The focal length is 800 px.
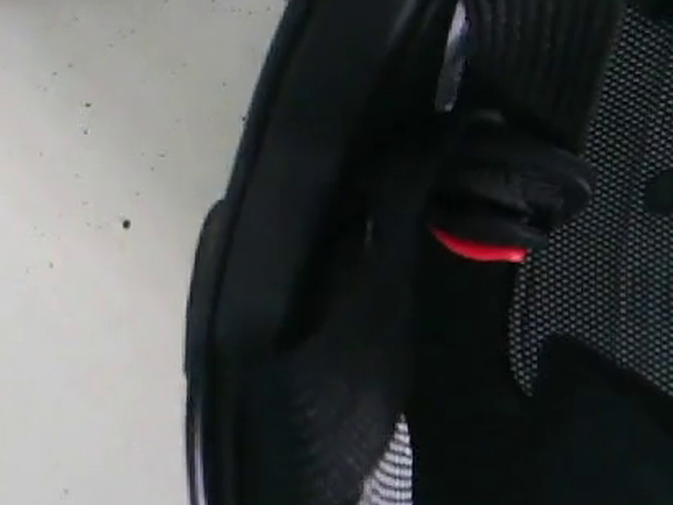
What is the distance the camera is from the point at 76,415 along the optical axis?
24.8cm

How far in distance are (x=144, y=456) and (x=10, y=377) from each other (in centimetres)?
4.8

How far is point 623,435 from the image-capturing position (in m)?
0.096

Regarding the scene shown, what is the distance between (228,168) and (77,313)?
2.53 inches

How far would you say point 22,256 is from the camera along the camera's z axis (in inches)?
9.46

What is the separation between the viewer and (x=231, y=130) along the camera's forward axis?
239 mm

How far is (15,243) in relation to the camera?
240 millimetres

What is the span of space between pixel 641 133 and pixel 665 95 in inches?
0.48

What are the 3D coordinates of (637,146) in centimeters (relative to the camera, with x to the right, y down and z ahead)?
(8.1, -2.9, 22.7)

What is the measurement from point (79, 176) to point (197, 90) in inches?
1.74

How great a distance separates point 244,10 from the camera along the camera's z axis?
0.235 metres

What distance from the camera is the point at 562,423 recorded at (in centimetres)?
10.3

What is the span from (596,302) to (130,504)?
0.495 ft

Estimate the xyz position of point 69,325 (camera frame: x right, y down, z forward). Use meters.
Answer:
(-0.082, 0.022, 0.244)

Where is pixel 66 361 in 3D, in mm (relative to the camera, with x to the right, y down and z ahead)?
(-83, 33, 246)

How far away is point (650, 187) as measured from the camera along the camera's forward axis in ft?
0.750

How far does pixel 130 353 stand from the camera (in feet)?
0.808

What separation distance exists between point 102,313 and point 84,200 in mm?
35
